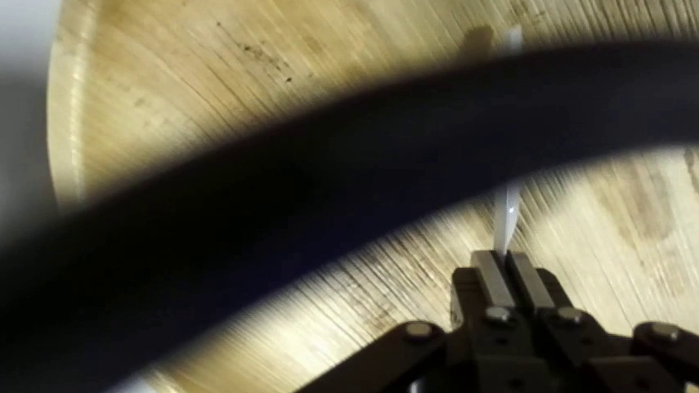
Is the point at (646, 309) nearer to the camera than the point at (85, 76), or the other way round? -> point at (85, 76)
camera to the point at (70, 160) distance pls
Report lengths in centimetres. Digits only. -> 15.7
In the actual world, the point at (447, 217) is how far from the point at (85, 76)? Report lengths in centimetres. Digits only. -> 10.9
